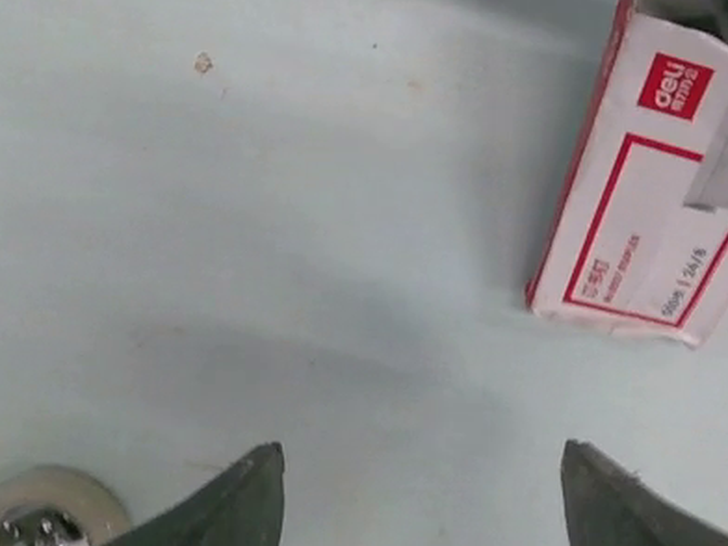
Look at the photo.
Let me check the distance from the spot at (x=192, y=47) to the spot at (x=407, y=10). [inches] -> 1.7in
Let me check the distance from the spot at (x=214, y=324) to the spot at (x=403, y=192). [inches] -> 2.2in
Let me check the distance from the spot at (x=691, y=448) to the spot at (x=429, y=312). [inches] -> 2.9in
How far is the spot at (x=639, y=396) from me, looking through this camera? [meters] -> 0.167m
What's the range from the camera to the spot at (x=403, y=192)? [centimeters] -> 15.7cm
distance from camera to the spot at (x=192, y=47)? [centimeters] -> 15.3cm
